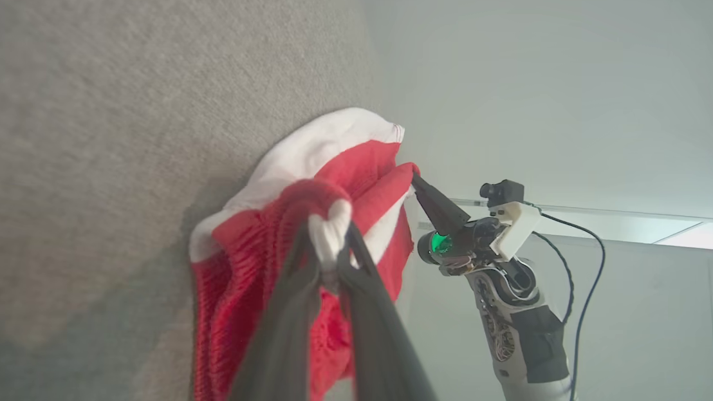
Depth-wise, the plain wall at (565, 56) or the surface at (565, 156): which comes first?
plain wall at (565, 56)
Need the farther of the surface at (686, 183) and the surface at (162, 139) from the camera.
surface at (686, 183)
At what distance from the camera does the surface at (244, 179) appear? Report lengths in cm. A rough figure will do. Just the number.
13
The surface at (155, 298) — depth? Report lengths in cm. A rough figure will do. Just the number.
10
